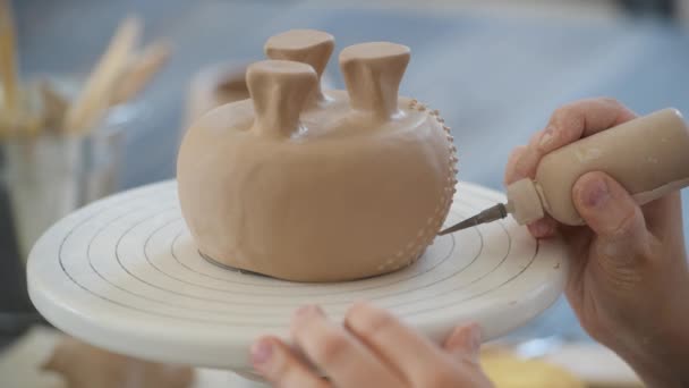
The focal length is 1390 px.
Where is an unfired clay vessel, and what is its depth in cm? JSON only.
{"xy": [319, 167], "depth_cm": 67.1}
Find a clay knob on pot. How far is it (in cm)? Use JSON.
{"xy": [279, 94], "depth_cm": 66.3}
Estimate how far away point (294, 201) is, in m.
0.674
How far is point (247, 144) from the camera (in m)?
0.679
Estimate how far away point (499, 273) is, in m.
0.689
